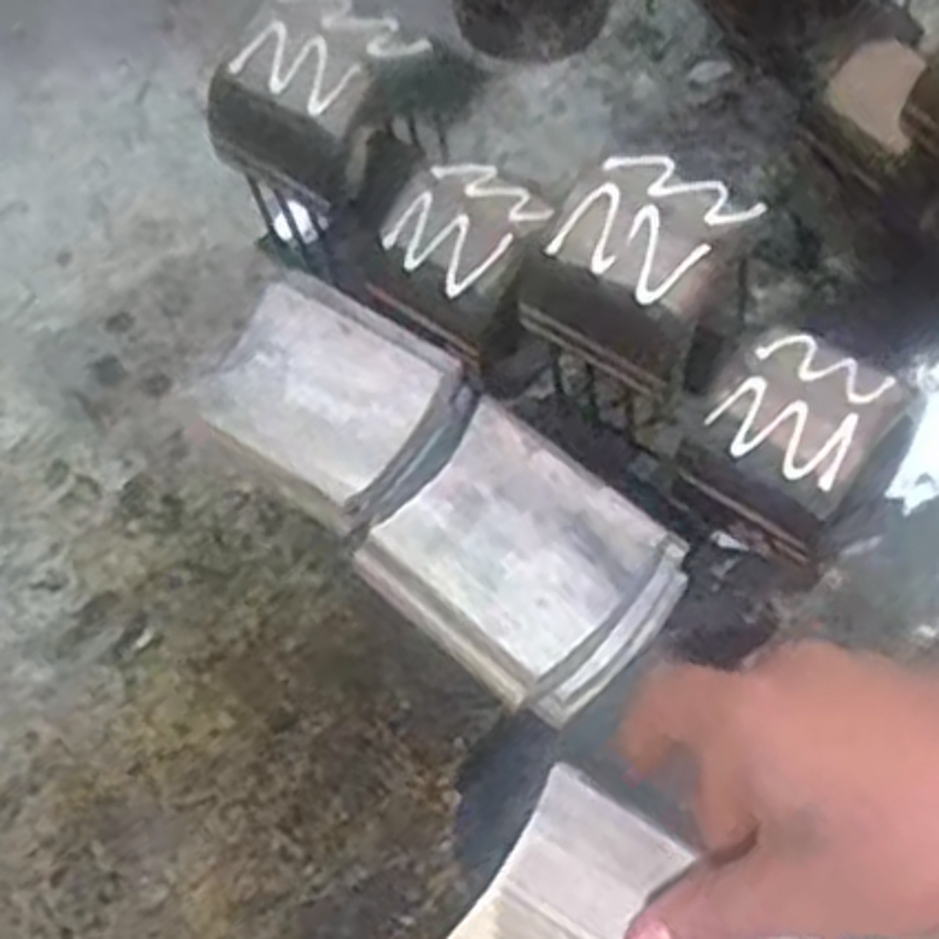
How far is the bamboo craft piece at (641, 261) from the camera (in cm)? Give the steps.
Edges: (714, 180), (607, 373)
Real span: about 7.3 cm
Apparent span = sqrt((714 - 607)^2 + (373 - 180)^2) = 221 px
Focal length: about 1430 px
Depth = focal length * real span / apparent span = 1430 * 7.3 / 221 = 47.2 cm
